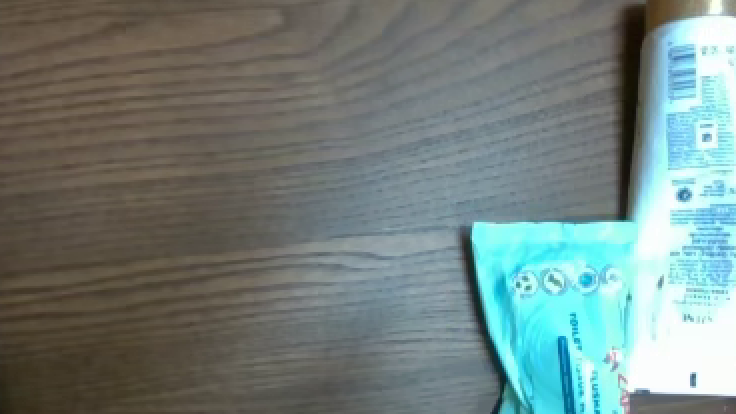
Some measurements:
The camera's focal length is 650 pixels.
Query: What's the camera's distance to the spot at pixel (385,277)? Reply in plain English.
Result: Its depth is about 33.5 cm.
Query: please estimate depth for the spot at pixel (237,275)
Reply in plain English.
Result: Roughly 32.8 cm.
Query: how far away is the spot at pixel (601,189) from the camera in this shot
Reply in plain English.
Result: The depth is 35.1 cm.
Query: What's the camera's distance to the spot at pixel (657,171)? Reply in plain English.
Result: It's roughly 32.5 cm from the lens.
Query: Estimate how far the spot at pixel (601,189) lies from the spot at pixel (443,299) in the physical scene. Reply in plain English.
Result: Roughly 10.6 cm.
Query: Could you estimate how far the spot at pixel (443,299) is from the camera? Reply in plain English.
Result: The spot at pixel (443,299) sits about 33.6 cm away.
